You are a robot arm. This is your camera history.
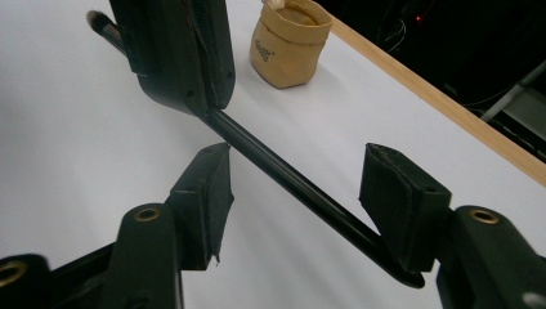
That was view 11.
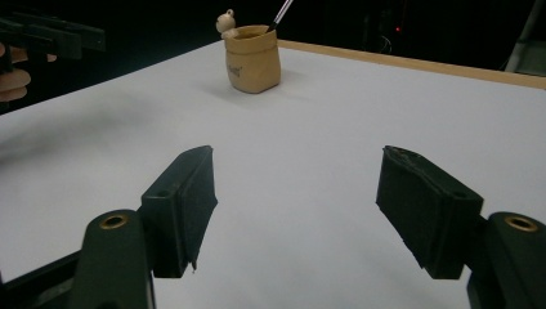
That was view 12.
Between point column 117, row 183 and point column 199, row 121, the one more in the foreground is point column 117, row 183.
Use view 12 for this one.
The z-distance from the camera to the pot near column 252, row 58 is 37 centimetres.
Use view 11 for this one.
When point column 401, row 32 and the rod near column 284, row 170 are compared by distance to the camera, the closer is the rod near column 284, row 170.
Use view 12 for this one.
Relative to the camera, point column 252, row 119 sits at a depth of 34 centimetres.
